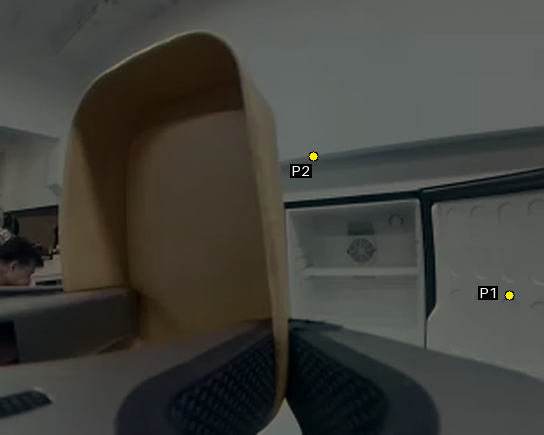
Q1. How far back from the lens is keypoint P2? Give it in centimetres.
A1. 128.5cm

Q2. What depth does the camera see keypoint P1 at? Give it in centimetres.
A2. 39.9cm

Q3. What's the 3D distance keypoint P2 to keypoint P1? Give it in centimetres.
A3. 103.0cm

